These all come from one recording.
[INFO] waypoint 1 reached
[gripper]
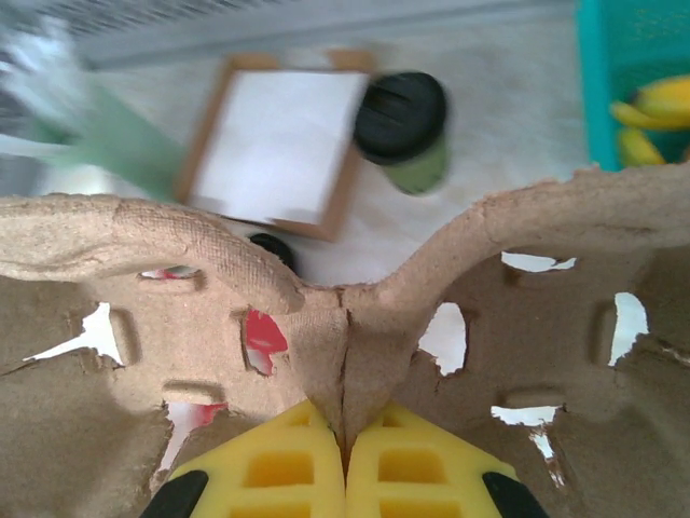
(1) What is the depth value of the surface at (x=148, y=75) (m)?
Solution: approx. 0.687 meters
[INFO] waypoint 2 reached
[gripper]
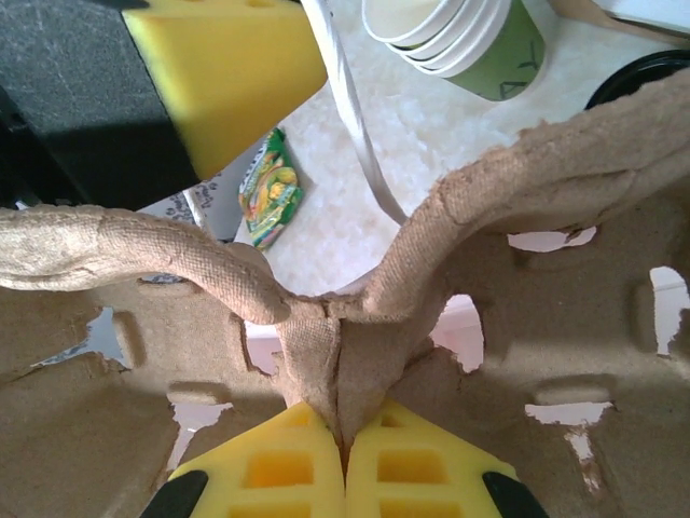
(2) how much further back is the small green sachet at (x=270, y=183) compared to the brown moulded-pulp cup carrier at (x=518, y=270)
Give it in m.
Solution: approx. 0.518 meters
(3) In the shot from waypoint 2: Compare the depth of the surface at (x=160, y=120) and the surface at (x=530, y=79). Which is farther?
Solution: the surface at (x=530, y=79)
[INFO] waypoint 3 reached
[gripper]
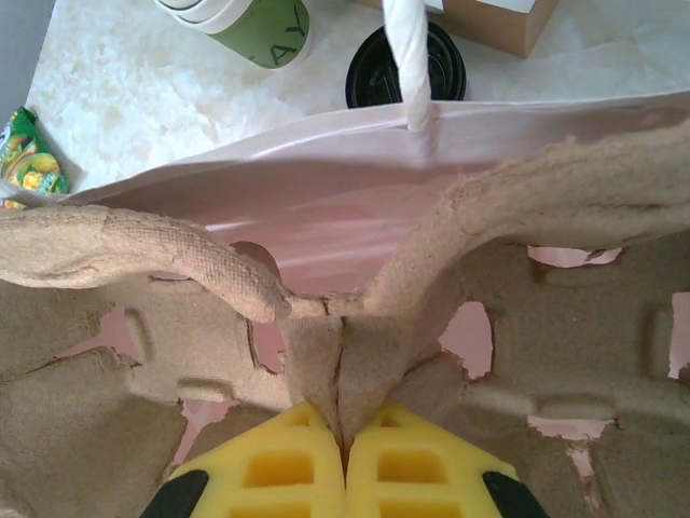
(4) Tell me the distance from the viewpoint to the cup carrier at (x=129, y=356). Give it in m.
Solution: approx. 0.128 meters
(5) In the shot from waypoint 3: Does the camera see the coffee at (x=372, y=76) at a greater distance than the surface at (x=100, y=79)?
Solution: no
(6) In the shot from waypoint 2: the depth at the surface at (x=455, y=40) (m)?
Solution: approx. 0.286 meters
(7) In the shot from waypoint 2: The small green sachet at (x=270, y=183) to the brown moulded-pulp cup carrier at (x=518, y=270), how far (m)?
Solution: approx. 0.550 meters
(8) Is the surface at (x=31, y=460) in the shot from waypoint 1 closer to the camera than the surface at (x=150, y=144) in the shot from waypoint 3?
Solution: yes
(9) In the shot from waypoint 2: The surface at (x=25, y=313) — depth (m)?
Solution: approx. 0.104 meters
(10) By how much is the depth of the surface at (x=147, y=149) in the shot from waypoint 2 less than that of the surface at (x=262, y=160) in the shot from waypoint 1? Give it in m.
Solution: 0.417 meters
